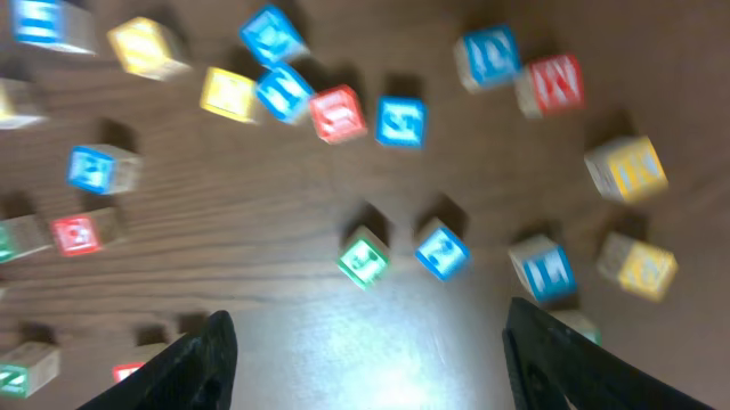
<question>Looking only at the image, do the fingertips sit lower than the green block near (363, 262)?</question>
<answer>Yes</answer>
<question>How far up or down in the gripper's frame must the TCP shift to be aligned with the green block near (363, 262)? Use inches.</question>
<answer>3.2 inches down</answer>
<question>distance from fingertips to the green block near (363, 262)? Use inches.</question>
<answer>About 6.9 inches</answer>
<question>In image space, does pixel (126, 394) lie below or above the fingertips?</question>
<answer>Below</answer>
